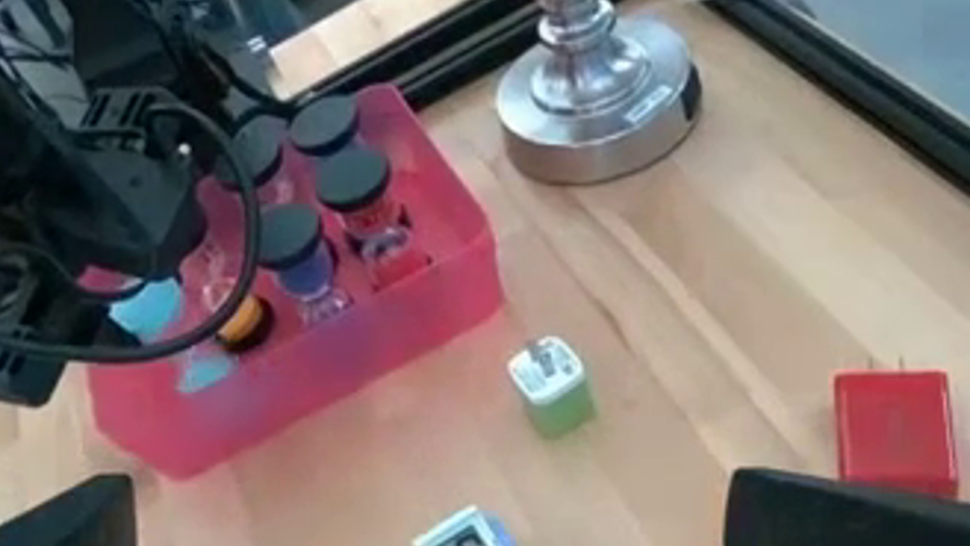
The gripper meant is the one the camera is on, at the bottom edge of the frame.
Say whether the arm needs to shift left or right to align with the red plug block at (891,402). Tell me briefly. The answer is right.
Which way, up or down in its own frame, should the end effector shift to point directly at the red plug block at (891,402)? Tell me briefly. Move down.
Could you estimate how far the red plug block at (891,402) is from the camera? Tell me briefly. The camera is 16.6in from the red plug block at (891,402).
